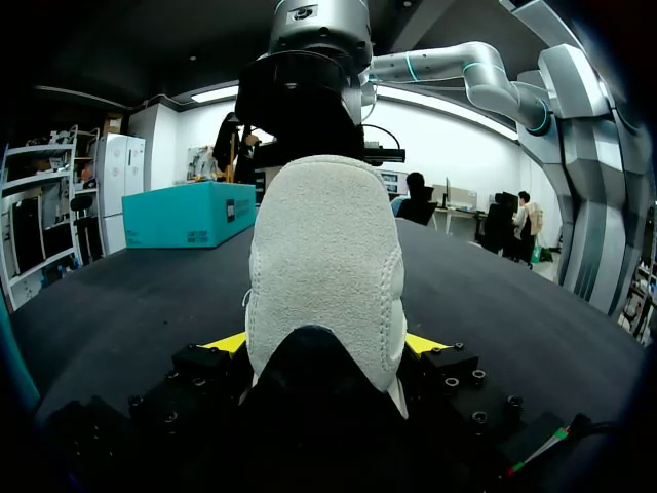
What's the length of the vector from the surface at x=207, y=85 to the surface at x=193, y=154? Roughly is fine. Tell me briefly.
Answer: Straight line: 1.2 m.
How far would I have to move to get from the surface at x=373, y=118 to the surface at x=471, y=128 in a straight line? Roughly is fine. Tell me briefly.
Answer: 2.0 m or so.
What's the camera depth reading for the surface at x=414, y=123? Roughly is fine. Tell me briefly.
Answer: Around 2.9 m.
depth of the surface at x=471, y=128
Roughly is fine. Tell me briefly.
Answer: About 2.9 m from the camera.
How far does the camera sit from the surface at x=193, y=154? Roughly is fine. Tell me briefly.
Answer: Roughly 2.9 m from the viewpoint.
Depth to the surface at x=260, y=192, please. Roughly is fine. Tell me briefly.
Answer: About 2.7 m from the camera.
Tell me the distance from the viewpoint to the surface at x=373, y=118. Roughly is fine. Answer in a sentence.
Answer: It's roughly 2.9 m from the lens.
